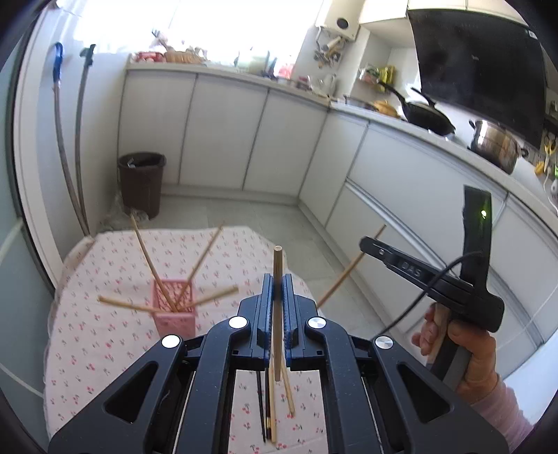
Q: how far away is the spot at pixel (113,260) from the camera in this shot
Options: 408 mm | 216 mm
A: 408 mm
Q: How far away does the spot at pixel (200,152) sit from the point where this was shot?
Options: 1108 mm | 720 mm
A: 1108 mm
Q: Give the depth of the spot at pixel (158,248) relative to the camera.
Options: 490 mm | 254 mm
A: 490 mm
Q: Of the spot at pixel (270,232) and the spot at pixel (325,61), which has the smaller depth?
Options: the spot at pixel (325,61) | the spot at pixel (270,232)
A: the spot at pixel (270,232)
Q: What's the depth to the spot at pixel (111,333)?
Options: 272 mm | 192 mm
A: 272 mm
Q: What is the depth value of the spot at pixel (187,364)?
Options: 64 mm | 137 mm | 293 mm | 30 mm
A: 64 mm
